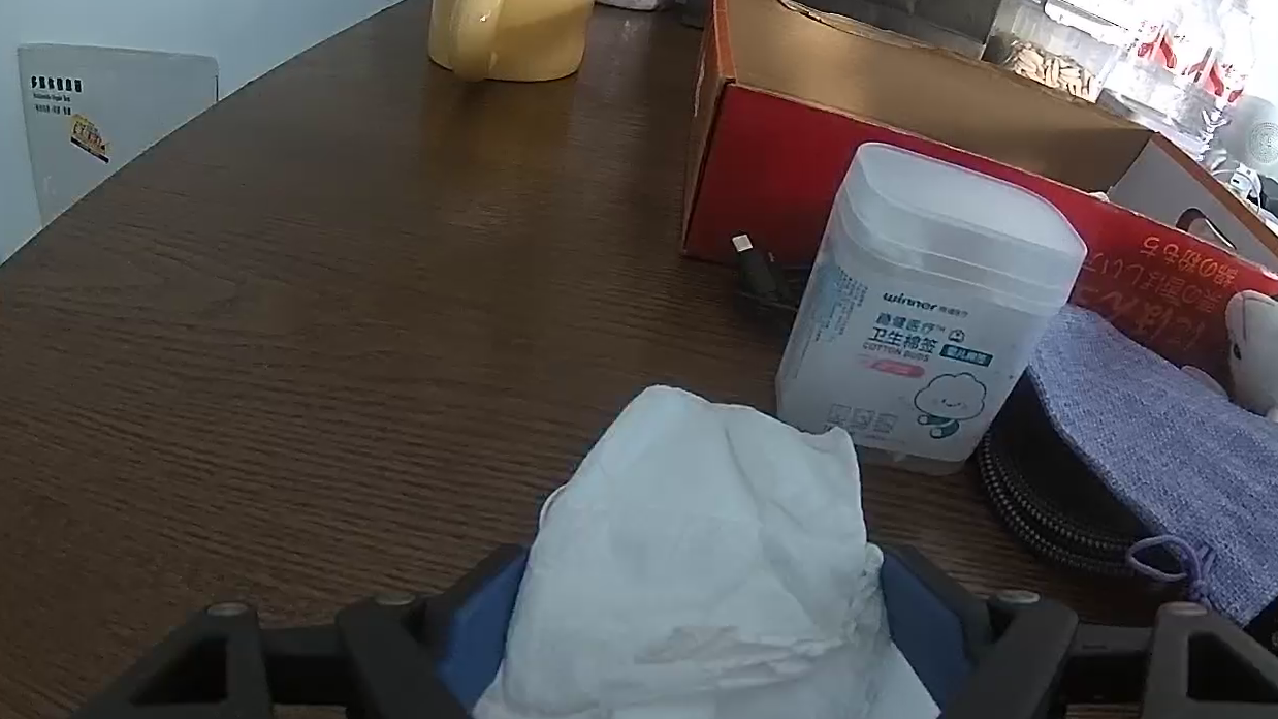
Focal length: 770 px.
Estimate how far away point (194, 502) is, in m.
0.157
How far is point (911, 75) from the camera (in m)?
0.455
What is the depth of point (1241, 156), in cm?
67.6
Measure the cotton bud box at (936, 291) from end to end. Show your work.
Physical span ≈ 8.9 cm
Edge pixels: (875, 463), (980, 171)
Span in pixels = sqrt((980 - 875)^2 + (463 - 171)^2) = 310 px
